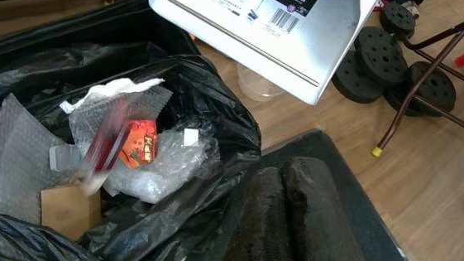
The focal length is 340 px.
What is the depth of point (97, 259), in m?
0.462
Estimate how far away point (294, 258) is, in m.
0.064
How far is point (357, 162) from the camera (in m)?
1.002
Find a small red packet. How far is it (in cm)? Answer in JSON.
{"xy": [140, 147], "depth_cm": 62.8}
